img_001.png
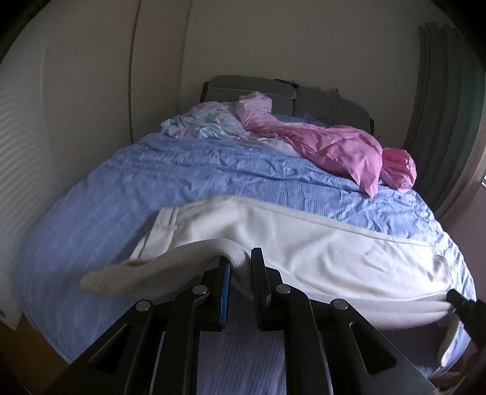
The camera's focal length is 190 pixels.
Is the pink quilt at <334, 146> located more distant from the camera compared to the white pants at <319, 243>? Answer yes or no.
Yes.
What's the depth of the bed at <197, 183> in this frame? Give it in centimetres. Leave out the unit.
51.3
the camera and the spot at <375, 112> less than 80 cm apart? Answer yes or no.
No.
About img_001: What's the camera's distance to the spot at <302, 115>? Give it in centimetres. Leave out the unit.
157.6
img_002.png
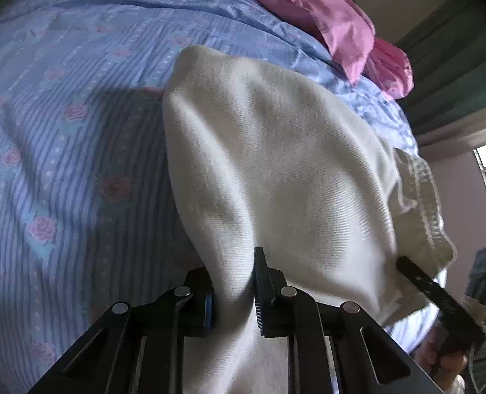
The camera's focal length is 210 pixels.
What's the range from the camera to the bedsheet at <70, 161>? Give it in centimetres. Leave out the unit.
9.9
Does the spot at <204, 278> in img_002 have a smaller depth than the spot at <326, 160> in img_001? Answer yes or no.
Yes.
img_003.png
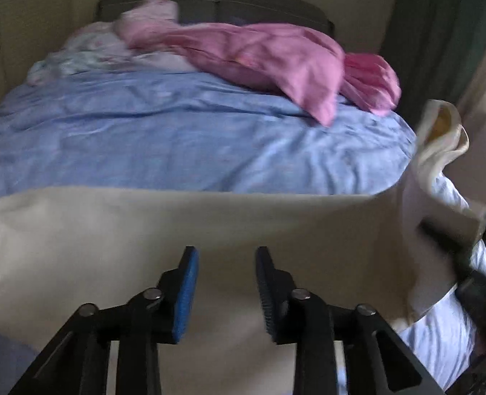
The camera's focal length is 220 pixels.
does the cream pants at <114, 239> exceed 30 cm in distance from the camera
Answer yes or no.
No.
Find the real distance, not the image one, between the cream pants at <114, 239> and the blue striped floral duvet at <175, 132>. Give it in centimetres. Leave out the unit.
21.2
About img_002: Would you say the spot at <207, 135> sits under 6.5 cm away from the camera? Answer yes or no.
No.
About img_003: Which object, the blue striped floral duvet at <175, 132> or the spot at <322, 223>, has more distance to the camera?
blue striped floral duvet at <175, 132>
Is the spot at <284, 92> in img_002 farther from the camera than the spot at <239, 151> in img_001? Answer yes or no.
No.
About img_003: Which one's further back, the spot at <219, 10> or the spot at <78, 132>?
spot at <219, 10>
